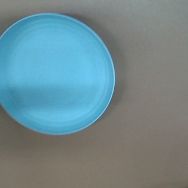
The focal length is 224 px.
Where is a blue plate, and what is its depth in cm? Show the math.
Position in the image: (52, 72)
Endpoints: (7, 29), (97, 119)
Size in the image = √((97 - 7)² + (119 - 29)²) = 127 px
Actual size ≈ 20.2 cm
Distance = focal length × actual size / size in the image = 224 × 20.2 / 127 = 35.6 cm
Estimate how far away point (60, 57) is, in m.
0.365
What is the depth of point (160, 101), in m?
0.397
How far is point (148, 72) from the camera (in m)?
0.375
